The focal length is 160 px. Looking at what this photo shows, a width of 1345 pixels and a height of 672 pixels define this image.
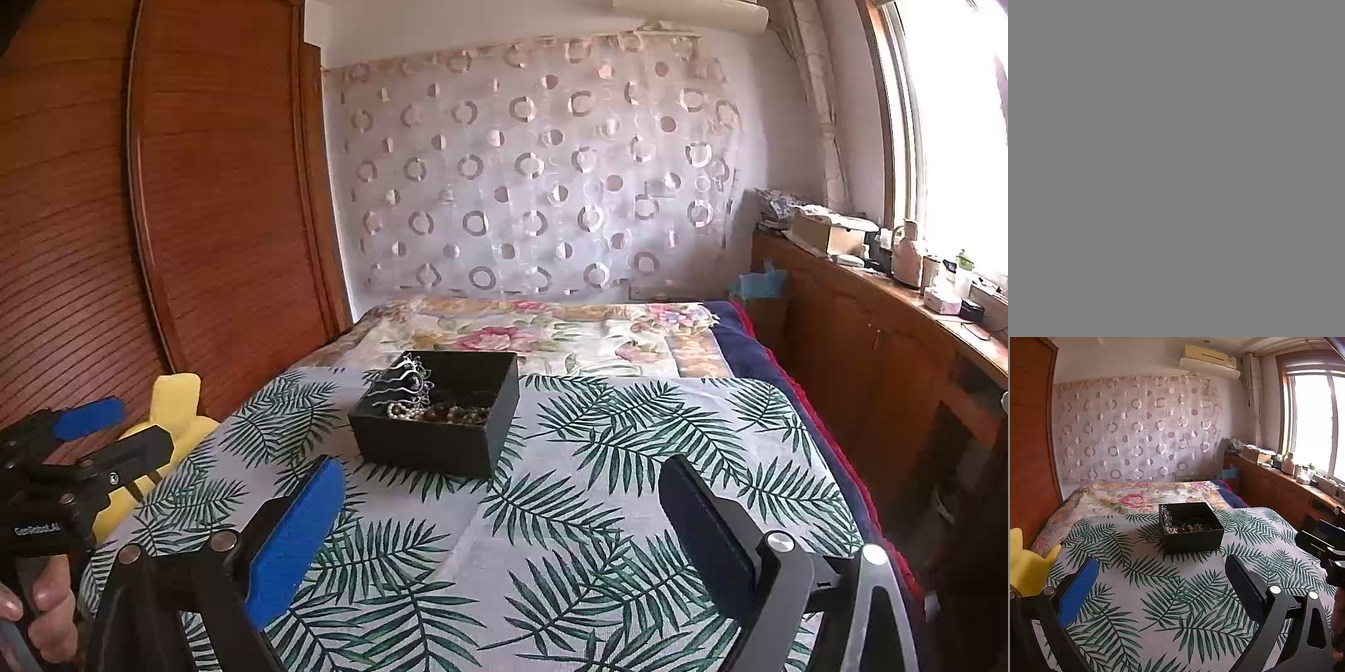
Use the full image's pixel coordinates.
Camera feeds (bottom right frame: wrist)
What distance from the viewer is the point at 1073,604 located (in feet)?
0.20

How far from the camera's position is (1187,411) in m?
1.90

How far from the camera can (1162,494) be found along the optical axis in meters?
1.32

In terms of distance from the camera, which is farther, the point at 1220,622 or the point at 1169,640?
the point at 1220,622

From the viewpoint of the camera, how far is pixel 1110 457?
192.2cm

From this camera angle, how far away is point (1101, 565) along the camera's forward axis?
27.8 centimetres

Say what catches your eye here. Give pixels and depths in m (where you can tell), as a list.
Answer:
- leaf-print cloth (1162,594): 0.236 m
- black box (1192,529)

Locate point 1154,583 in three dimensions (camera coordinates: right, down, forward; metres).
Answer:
(-0.039, 0.141, 0.257)

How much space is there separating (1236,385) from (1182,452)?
1.48 metres

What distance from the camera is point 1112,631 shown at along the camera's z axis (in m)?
0.16

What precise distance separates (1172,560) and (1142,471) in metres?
1.96

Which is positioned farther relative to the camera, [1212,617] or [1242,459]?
[1242,459]

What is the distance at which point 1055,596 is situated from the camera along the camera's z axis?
0.05 metres

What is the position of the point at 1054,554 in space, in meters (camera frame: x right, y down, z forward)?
(-0.510, 0.205, 0.494)

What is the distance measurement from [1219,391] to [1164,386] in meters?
0.81

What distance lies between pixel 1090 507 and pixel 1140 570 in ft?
2.91

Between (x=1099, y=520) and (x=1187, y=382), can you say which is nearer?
(x=1099, y=520)

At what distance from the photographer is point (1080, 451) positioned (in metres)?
1.76
